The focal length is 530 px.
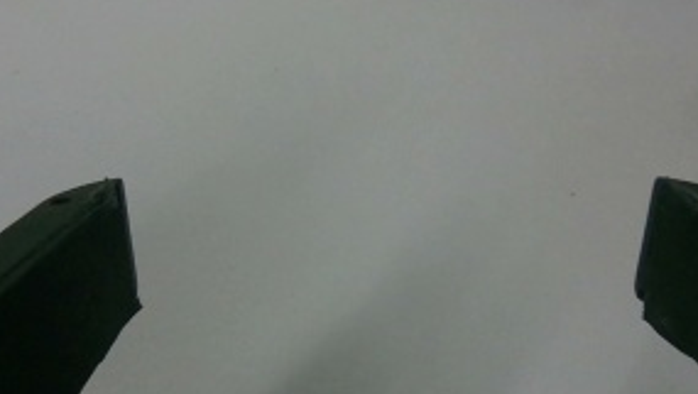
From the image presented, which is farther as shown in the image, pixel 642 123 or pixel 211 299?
pixel 642 123

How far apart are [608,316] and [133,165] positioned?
168mm

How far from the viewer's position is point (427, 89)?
221mm

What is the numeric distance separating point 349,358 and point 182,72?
135 mm

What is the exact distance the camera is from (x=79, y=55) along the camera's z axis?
22.0cm

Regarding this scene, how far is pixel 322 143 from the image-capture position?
0.201 metres

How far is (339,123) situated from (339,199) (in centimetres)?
3.5

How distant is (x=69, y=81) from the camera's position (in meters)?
0.211

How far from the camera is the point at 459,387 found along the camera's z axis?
0.155 meters

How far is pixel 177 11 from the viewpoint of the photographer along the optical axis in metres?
0.239

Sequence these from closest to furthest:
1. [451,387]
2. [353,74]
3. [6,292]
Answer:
1. [6,292]
2. [451,387]
3. [353,74]

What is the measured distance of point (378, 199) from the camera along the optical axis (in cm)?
18.9

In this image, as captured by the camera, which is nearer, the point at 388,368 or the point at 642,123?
the point at 388,368

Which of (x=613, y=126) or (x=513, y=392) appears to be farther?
(x=613, y=126)

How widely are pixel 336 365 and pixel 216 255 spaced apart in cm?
5.2

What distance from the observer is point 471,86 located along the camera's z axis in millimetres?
223

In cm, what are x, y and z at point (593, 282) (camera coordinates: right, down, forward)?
(8.0, 2.8, 17.6)

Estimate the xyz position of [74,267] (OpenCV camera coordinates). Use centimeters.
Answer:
(-3.8, 1.0, 7.3)

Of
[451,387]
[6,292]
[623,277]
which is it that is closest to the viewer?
[6,292]

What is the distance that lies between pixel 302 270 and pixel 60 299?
104 mm

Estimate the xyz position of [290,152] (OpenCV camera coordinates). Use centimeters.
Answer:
(-2.2, -1.7, 19.8)

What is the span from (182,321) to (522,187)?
126 mm

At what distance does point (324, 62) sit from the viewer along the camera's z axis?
8.91 inches
